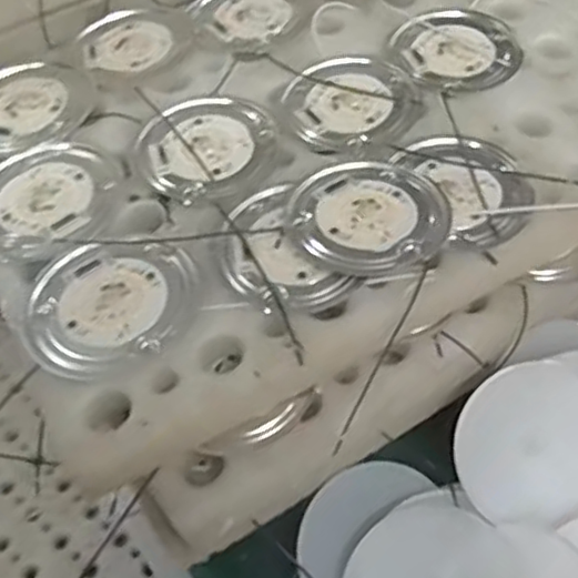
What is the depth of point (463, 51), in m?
0.577
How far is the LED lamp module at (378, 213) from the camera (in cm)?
48.3
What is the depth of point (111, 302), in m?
0.442
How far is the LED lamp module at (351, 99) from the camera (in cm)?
55.2
